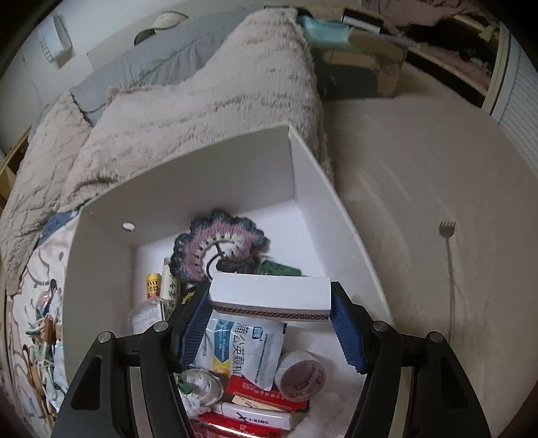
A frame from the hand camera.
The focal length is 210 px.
the white box at (188, 189) / the sachet at (249, 350) distance ... 6.1 in.
the white matchbox at (269, 291) real width ... 0.9 in.
larger camera distance the white box at (188, 189) or the white matchbox at (269, 291) ... The white box.
